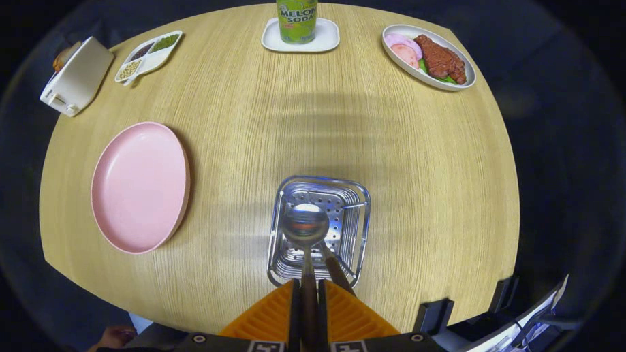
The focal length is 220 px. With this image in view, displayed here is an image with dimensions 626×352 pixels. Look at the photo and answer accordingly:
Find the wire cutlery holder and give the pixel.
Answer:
(286, 259)

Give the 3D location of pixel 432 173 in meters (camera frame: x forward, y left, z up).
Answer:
(0.282, -0.167, 0.006)

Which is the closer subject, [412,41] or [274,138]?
[274,138]

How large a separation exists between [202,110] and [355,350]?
1.167 feet

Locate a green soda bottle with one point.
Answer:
(297, 5)

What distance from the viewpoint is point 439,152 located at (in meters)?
0.291

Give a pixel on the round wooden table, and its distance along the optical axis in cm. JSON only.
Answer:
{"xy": [278, 116], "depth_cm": 29.6}

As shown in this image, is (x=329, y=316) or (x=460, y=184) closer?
(x=329, y=316)

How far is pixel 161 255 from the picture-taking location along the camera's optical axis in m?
0.245

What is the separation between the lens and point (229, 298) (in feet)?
0.783

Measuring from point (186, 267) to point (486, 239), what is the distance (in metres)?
0.452

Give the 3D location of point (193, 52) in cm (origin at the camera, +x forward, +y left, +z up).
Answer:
(33.4, 23.6, 29.2)

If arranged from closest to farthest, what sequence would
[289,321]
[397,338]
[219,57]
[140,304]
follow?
[397,338]
[289,321]
[140,304]
[219,57]

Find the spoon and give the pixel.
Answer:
[306, 225]

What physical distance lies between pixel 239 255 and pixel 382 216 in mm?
189

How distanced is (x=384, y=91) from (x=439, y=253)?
0.288 m

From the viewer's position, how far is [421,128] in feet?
0.986

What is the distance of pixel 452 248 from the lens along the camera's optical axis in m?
0.259

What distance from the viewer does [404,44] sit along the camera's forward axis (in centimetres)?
33.6

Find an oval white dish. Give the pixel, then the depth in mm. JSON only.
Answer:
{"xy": [392, 56], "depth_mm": 316}

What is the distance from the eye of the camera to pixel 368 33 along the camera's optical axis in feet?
1.177

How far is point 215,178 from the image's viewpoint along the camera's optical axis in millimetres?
270

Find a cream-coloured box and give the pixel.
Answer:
[76, 77]
